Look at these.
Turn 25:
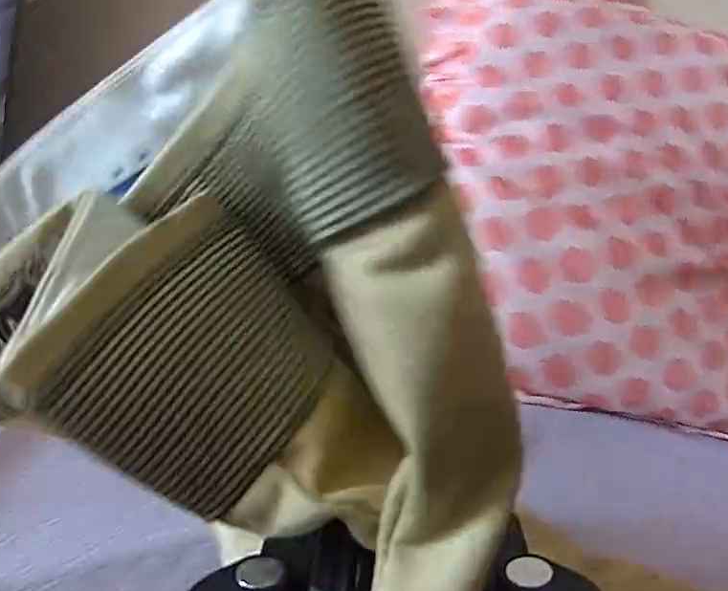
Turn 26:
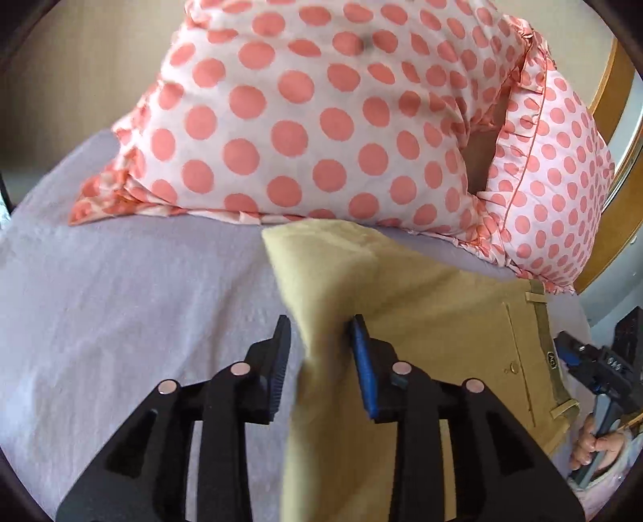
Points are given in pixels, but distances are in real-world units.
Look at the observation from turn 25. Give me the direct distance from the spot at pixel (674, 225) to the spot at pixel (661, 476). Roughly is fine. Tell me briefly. Around 0.21 meters, point to point.
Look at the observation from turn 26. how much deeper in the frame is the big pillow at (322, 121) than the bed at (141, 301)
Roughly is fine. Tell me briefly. It's 0.04 meters farther away.
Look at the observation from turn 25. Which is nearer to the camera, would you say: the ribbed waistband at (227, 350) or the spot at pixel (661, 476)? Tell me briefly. It's the ribbed waistband at (227, 350).
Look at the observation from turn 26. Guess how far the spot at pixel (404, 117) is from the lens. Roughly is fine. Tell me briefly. Roughly 0.19 meters from the viewpoint.
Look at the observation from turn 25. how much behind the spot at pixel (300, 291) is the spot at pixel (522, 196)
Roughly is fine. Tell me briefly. Approximately 0.36 meters.
